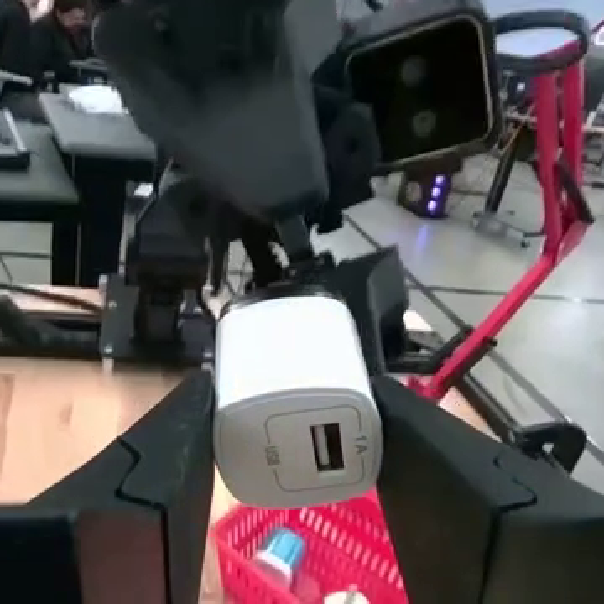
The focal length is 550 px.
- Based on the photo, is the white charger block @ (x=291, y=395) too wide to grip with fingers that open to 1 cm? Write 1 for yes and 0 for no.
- 1
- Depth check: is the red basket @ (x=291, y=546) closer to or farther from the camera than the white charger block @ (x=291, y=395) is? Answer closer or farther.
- Farther
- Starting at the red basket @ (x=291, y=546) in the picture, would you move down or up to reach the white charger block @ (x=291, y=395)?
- Up
